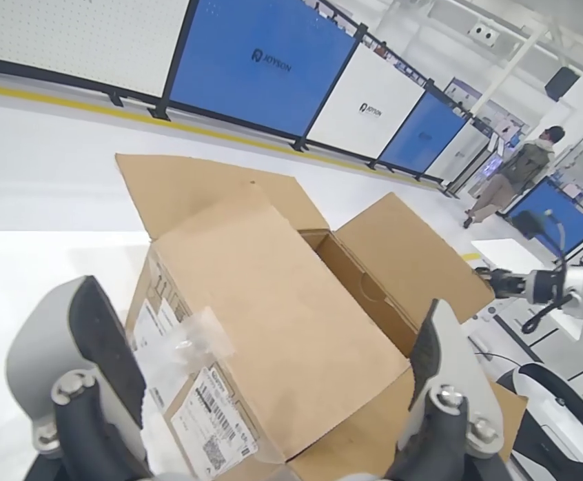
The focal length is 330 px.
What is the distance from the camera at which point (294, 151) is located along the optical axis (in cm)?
331.0

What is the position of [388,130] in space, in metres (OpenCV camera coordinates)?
(1.074, -1.217, 3.940)

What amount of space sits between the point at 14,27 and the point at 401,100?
3.315 meters

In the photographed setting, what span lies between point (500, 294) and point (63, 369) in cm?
61.3

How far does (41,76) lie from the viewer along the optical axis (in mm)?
1870

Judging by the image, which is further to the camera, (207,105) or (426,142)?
(426,142)

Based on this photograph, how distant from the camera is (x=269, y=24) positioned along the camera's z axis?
244.2 centimetres

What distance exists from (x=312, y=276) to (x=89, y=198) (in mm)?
1491

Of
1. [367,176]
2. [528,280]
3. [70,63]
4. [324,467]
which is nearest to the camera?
[324,467]

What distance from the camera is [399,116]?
3886 mm

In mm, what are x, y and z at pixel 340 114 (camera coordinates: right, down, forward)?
(468, -1204, 3391)

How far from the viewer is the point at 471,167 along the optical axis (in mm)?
5372

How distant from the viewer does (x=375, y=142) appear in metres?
3.997

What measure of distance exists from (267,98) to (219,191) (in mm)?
2648

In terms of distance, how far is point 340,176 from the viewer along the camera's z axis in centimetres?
345.5

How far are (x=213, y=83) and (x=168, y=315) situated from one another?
8.395ft

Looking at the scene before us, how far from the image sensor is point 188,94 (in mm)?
2463

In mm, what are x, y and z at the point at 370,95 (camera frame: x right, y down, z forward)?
(753, -1391, 3424)

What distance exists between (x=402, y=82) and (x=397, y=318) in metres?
3.628

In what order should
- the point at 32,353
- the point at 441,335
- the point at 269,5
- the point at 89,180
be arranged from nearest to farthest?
the point at 32,353, the point at 441,335, the point at 89,180, the point at 269,5

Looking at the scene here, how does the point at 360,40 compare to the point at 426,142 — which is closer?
the point at 360,40

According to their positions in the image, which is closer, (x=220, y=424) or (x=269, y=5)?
(x=220, y=424)

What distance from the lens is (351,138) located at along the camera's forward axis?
12.196ft
